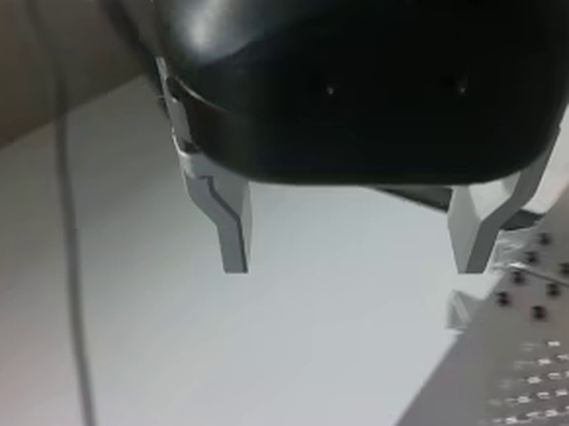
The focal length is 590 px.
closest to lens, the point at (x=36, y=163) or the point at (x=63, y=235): The point at (x=63, y=235)
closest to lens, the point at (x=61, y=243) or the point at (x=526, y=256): The point at (x=526, y=256)
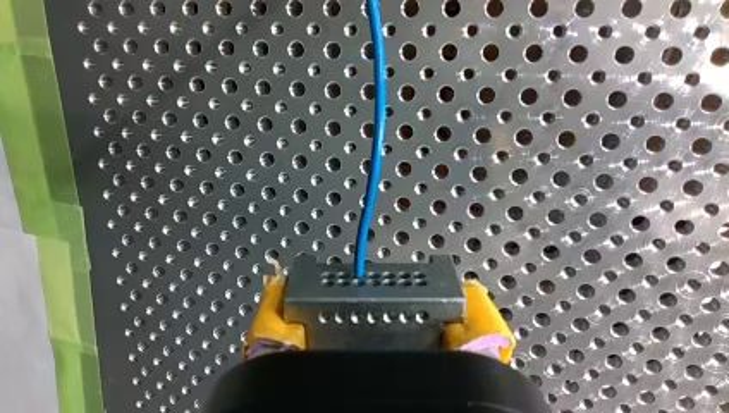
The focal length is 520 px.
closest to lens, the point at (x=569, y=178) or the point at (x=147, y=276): The point at (x=569, y=178)
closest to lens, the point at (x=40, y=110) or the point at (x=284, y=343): The point at (x=284, y=343)
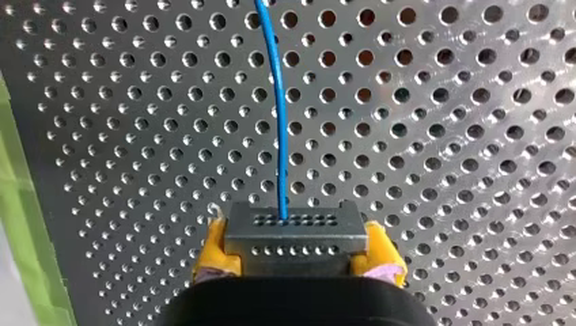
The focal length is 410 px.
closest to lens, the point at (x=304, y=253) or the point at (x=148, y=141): The point at (x=304, y=253)
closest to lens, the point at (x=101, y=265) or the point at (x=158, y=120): The point at (x=158, y=120)
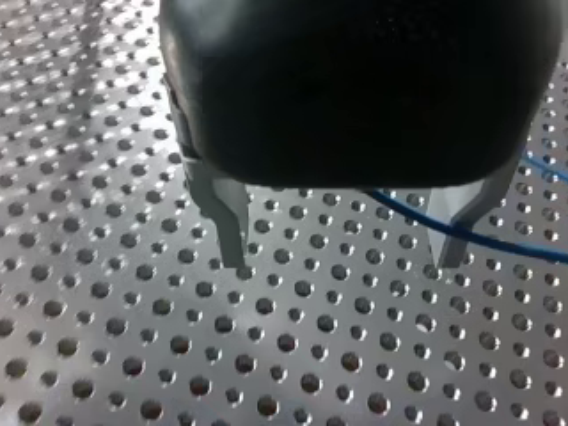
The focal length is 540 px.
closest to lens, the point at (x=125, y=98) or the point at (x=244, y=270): The point at (x=244, y=270)
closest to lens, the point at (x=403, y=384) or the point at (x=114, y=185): The point at (x=403, y=384)
